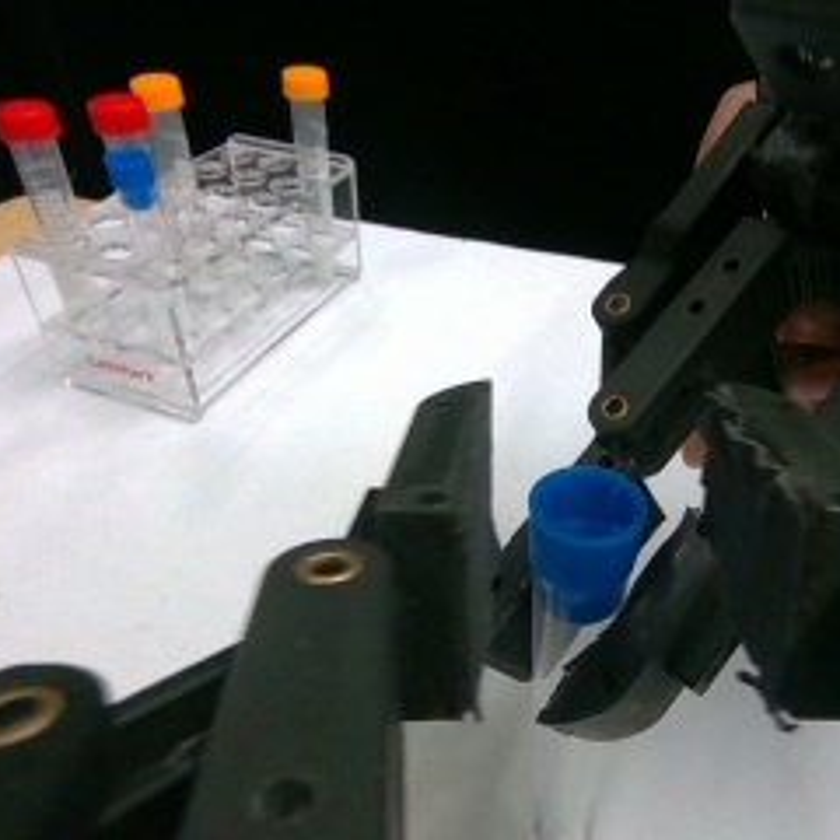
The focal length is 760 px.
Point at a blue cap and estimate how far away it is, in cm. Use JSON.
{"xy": [589, 509], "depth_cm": 11.6}
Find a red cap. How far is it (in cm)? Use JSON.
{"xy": [22, 117], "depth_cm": 28.9}
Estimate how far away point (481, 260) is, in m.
0.49
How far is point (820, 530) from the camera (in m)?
0.07
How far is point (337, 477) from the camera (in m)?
0.32
